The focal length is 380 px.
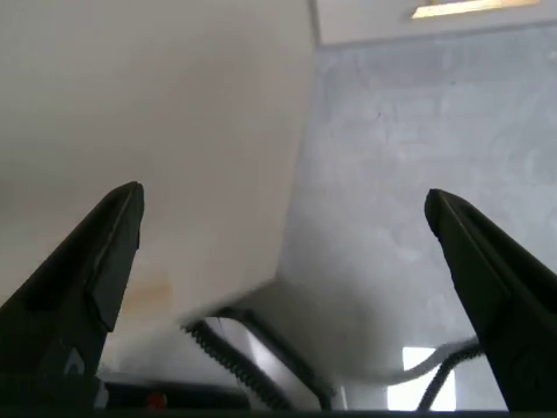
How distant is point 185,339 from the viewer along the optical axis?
1.596 ft

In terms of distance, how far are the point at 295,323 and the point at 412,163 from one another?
14.02 inches

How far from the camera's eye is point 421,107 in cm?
68.1

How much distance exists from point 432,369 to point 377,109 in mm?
460

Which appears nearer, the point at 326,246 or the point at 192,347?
the point at 192,347

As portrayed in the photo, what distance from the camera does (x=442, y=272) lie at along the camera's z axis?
25.85 inches

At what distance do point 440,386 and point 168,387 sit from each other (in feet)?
1.462

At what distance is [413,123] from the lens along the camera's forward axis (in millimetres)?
682

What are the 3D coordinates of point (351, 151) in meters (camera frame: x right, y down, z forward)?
(0.132, -0.106, 0.701)

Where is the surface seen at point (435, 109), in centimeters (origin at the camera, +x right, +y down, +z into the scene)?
(27.5, -17.4, 67.6)

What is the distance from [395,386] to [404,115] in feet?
1.550

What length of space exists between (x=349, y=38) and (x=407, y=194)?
0.914 ft

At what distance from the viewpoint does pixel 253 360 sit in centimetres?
47.7

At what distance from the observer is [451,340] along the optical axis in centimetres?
64.5

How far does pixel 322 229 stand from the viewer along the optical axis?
700mm

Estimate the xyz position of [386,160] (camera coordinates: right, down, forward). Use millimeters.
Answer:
(193, -86, 687)

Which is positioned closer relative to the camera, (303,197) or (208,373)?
(208,373)

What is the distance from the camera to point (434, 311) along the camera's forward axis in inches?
25.71

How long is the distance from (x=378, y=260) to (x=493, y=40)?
0.426m

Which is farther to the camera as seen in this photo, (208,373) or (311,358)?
(311,358)

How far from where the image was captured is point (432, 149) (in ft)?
2.208
